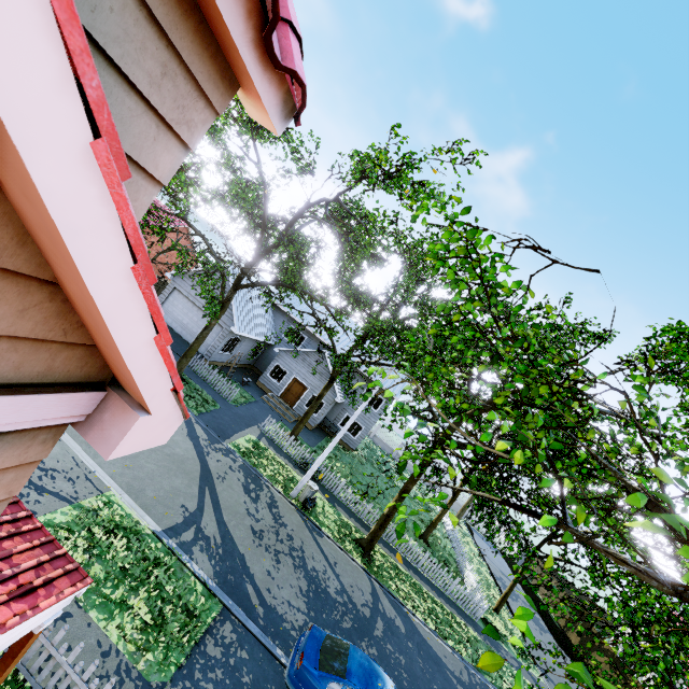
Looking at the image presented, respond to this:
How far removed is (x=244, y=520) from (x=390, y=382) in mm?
19400

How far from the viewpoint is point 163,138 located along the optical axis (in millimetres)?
1758

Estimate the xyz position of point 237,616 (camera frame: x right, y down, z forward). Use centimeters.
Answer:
(-287, 729, 923)

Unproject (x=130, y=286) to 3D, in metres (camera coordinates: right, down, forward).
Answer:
(-0.76, -0.20, 1.22)

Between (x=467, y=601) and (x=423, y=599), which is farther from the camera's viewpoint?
(x=467, y=601)

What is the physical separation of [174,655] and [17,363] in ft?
30.2

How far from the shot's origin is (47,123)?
0.75 meters

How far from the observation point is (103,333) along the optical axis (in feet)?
4.45

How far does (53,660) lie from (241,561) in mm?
6118

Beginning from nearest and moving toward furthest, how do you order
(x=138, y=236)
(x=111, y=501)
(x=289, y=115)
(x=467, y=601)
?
1. (x=138, y=236)
2. (x=289, y=115)
3. (x=111, y=501)
4. (x=467, y=601)

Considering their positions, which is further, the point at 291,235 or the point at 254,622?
the point at 291,235

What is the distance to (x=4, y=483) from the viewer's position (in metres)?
1.74

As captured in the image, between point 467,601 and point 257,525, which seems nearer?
point 257,525

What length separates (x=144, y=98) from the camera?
1.58 metres

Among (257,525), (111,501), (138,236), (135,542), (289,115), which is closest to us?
(138,236)

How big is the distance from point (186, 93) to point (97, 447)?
188 centimetres

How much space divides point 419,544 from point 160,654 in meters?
18.5

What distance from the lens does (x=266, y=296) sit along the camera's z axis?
59.0ft

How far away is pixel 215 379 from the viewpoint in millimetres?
23234

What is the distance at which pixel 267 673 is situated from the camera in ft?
27.7

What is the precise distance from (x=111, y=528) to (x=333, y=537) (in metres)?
10.0

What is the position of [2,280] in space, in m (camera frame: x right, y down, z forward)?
(-1.12, -0.21, 1.13)

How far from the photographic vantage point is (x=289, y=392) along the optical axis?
92.6 ft
